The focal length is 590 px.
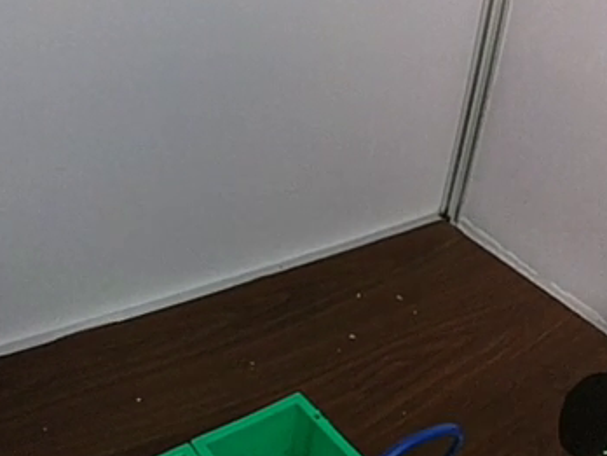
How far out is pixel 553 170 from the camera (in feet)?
2.843

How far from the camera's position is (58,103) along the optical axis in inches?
22.84

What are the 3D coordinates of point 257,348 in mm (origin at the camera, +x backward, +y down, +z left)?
(-715, 148, 58)

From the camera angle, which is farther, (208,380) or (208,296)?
(208,296)

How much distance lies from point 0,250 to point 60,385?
0.551 feet

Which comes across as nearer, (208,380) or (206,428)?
(206,428)

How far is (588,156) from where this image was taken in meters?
0.805

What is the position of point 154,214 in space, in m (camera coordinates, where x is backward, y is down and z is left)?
(-0.718, -0.017, 0.186)

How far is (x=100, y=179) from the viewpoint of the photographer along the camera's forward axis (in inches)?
25.76

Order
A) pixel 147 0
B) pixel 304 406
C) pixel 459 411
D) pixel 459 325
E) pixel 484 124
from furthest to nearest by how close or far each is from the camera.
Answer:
pixel 484 124 > pixel 459 325 > pixel 459 411 > pixel 147 0 > pixel 304 406

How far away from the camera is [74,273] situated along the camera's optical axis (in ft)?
2.270

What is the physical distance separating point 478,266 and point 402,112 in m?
0.271

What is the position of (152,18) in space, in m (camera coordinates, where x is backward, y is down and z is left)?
(-0.594, -0.225, 0.165)

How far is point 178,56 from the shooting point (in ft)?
2.077

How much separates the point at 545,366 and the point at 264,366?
36.7cm

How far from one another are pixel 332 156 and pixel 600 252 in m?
0.440

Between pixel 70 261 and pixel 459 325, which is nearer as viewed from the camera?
pixel 70 261

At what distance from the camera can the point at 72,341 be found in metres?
0.686

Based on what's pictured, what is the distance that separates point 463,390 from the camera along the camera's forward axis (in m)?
0.677

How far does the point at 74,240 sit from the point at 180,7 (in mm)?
297

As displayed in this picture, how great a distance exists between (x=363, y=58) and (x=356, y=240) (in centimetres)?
29.5

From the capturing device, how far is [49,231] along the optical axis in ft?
2.119

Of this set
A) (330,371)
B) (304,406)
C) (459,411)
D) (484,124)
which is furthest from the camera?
(484,124)
